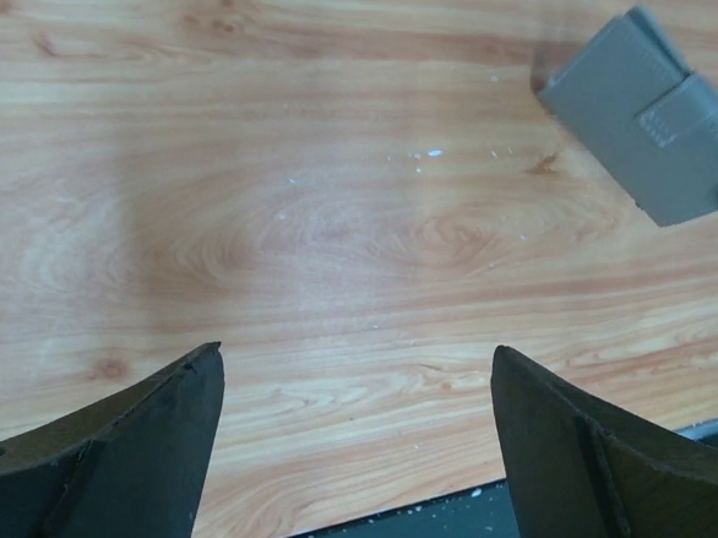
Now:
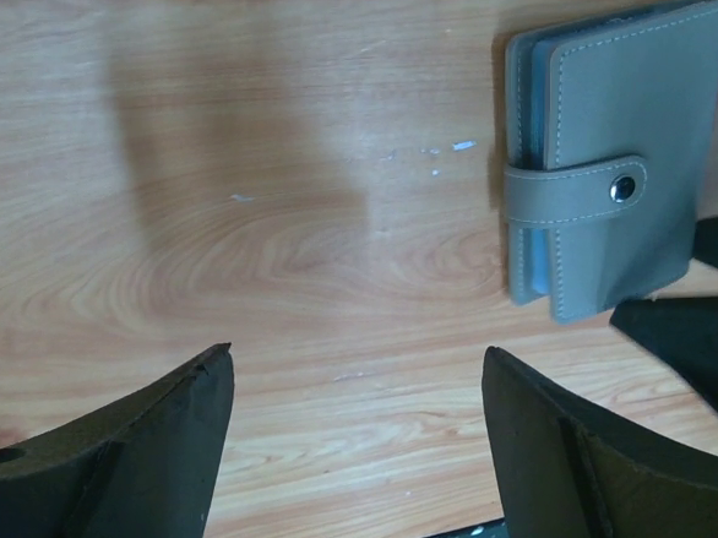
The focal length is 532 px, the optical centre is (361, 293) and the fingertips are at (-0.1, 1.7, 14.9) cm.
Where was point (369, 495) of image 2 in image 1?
[385, 447]
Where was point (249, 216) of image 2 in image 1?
[300, 194]
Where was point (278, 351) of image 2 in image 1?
[316, 302]
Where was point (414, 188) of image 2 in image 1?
[405, 180]
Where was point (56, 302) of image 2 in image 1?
[166, 254]
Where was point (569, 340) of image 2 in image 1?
[529, 305]
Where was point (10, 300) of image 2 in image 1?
[134, 251]
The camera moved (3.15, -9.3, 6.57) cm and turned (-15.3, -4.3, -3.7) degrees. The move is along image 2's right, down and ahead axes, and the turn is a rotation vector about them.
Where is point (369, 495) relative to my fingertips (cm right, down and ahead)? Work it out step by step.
Match in image 1: (385, 447)
Lens distortion: small
Without the rotation = (385, 447) rotated by (15.3, 4.3, 3.7) degrees = (418, 304)
Disparity in y = 304 - 495 = -191 px
Pixels from centre = 304 - 293 = 11 px
Depth = (focal length * move down - pixels from centre * move ahead) / disparity = (532 * (-9.3) - 11 * 6.57) / (-191) = (-4947.6 - 72.27) / (-191) = -5019.87 / (-191) = 26.3 cm
Right of the camera = (x - centre x) * depth / focal length = (369 - 361) * 26.3 / 532 = 0.4 cm
Down from the camera = (y - centre y) * depth / focal length = (495 - 293) * 26.3 / 532 = 10.0 cm
From the fingertips = (right, down, depth) - fingertips = (0.4, 10.0, 26.3) - (-0.1, 1.7, 14.9) = (0.5, 8.3, 11.4) cm
Between the fingers? no
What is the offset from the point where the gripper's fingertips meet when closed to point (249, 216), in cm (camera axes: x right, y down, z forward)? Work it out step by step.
Match in image 1: (300, 194)
Lens distortion: small
Without the rotation = (300, 194) rotated by (15.3, 4.3, 3.7) degrees = (349, 34)
Disparity in y = 34 - 216 = -182 px
Pixels from centre = 34 - 293 = -259 px
Depth = (focal length * move down - pixels from centre * move ahead) / disparity = (532 * (-9.3) - (-259) * 6.57) / (-182) = (-4947.6 - (-1701.63)) / (-182) = -3245.97 / (-182) = 17.8 cm
Right of the camera = (x - centre x) * depth / focal length = (249 - 361) * 17.8 / 532 = -3.7 cm
Down from the camera = (y - centre y) * depth / focal length = (216 - 293) * 17.8 / 532 = -2.6 cm
From the fingertips = (right, down, depth) - fingertips = (-3.7, -2.6, 17.8) - (-0.1, 1.7, 14.9) = (-3.6, -4.3, 2.9) cm
Between the fingers? no
